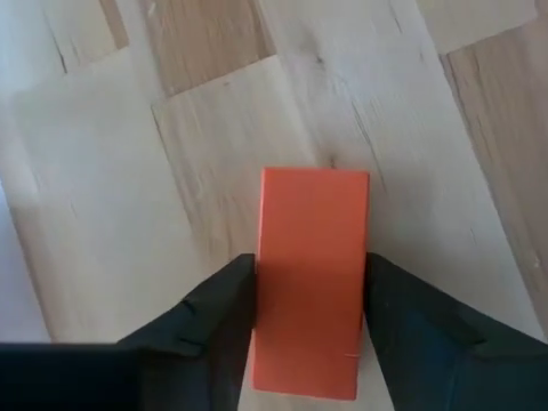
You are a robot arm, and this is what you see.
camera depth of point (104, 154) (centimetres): 12.1
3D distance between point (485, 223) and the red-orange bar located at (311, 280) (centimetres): 5.3
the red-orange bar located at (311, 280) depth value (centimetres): 9.6
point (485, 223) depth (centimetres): 10.3
